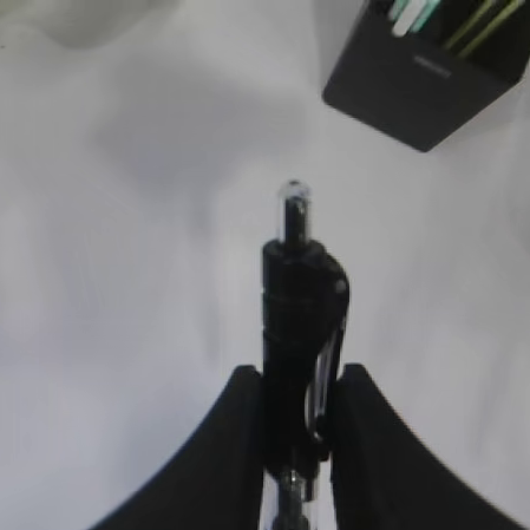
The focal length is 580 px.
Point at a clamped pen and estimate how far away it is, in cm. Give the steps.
Pixel: (305, 307)
Endpoints: (263, 374), (337, 374)
Span in the image = 337 - 263 = 74 px
Physical span ~ 1.4 cm
Distance = focal length * physical span / span in the image = 580 * 1.4 / 74 = 11.0 cm
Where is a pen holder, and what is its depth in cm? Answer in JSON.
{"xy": [410, 89], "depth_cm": 28.7}
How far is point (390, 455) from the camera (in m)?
0.083
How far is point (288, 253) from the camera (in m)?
0.103
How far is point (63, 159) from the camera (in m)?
0.322
